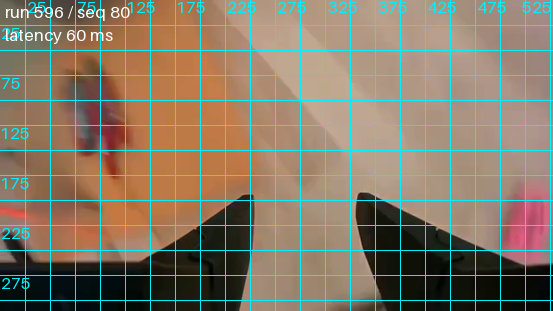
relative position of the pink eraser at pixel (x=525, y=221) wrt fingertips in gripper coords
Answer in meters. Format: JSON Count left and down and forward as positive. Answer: {"left_m": -0.175, "down_m": 0.062, "forward_m": 0.081}
